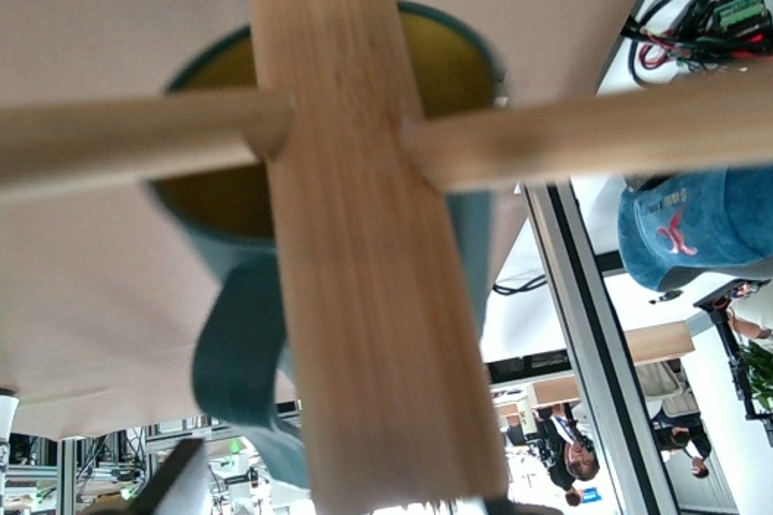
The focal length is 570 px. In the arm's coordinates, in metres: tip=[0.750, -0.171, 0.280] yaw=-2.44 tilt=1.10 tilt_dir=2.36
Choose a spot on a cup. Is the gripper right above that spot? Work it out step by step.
Cup: pixel (225, 352)
Spot straight below the gripper: above the picture
Gap right in the picture ≈ -0.014 m
Gap up in the picture ≈ 0.060 m (measured parallel to the ground, though from here the point appears below the landing spot)
Picture right, in the arm's axes = (cos(yaw), sin(yaw)) = (cos(-2.44), sin(-2.44)) = (-0.764, -0.645)
Picture up, in the arm's axes = (-sin(yaw), cos(yaw)) = (0.645, -0.764)
Move = gap right · picture right + gap up · picture up = -0.014 · (-0.764, -0.645) + 0.060 · (0.645, -0.764) = (0.049, -0.037) m
Goal = tip + move = (0.750, -0.171) + (0.049, -0.037) = (0.799, -0.208) m
Distance to move = √(0.049² + (-0.037)²) = 0.061 m
Lined up (within 0.02 m)? 0.061 ≥ 0.02, so no
